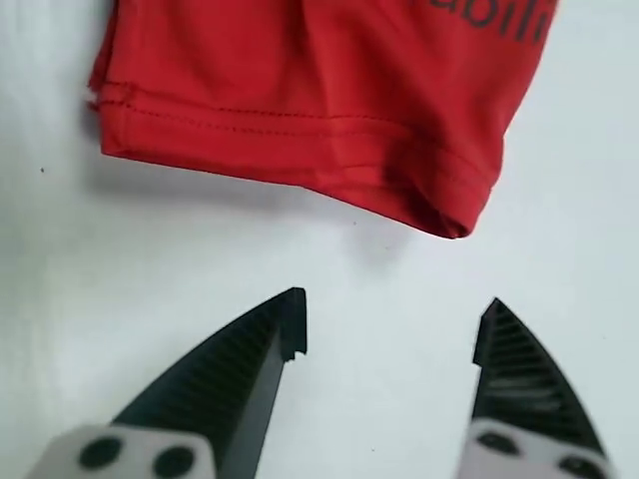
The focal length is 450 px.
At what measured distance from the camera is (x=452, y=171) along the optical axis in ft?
0.468

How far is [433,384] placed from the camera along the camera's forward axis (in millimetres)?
203

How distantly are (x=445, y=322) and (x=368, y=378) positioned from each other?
0.136ft

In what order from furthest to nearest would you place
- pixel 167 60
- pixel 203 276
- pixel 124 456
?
pixel 203 276 > pixel 167 60 > pixel 124 456

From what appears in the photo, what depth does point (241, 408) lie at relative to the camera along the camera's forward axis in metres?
0.087

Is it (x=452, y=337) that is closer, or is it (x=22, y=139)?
(x=22, y=139)

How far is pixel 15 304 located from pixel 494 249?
0.609 ft

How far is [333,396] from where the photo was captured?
19.1 centimetres

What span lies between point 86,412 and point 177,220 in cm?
7.8

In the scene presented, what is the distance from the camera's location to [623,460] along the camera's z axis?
0.245 meters

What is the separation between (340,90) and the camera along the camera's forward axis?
0.139 metres

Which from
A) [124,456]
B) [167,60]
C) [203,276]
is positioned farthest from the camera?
[203,276]

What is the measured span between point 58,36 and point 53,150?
0.116 ft

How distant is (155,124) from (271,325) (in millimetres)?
66

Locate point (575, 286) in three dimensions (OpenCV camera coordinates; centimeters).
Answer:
(12.3, 2.5, 21.4)

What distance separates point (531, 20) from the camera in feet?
0.487

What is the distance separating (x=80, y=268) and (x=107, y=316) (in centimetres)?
1.9

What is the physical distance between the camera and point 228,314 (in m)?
0.173

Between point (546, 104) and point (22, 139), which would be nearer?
point (22, 139)

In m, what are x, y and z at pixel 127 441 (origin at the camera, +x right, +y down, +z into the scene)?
(-0.031, 0.034, 0.075)

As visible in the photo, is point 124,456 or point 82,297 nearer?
point 124,456

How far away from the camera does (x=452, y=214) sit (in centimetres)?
14.6

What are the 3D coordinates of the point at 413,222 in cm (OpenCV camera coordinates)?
(3.7, -0.4, 16.7)
